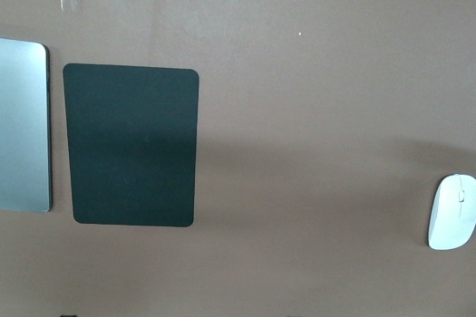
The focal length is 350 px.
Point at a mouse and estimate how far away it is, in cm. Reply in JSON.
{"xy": [457, 199], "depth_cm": 46.8}
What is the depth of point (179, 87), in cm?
42.9
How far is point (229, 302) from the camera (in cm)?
52.9
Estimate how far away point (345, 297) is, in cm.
53.4
